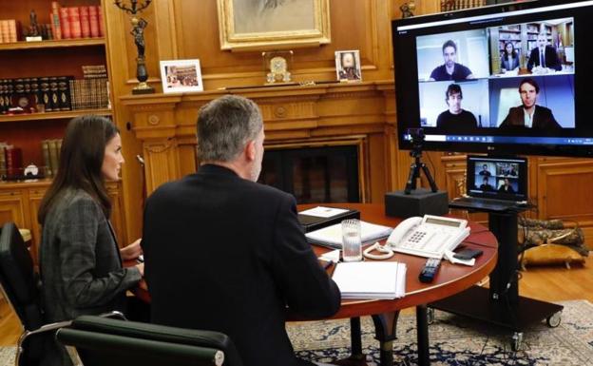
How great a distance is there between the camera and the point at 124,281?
1917 millimetres

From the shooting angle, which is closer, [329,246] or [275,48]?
[329,246]

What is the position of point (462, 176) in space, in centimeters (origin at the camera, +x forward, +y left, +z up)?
(434, -115, 5)

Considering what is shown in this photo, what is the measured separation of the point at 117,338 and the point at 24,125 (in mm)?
3874

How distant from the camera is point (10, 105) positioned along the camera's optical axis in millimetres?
4438

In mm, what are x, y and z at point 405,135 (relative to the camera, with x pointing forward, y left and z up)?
(3127, -544, 238)

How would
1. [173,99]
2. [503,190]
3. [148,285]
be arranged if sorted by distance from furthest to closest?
[173,99] → [503,190] → [148,285]

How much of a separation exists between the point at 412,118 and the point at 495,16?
2.05ft

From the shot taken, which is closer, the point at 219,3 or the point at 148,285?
the point at 148,285

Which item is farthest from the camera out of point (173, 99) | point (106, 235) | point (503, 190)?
point (173, 99)

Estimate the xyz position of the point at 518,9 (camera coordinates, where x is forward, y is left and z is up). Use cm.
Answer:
(263, -94, 73)

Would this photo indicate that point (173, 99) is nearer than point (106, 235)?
No

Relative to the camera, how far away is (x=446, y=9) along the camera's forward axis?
4.39m

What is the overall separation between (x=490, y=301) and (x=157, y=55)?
8.66 feet

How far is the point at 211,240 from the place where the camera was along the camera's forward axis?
1.44m

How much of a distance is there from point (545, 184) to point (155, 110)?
2.74m

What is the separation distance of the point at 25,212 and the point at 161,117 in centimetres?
118

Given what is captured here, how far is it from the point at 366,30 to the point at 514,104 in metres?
1.75

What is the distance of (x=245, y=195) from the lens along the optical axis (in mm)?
1438

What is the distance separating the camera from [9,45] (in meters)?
4.20

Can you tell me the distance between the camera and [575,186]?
4.41 metres

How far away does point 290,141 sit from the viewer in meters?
4.30

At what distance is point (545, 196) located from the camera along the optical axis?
4.42 m
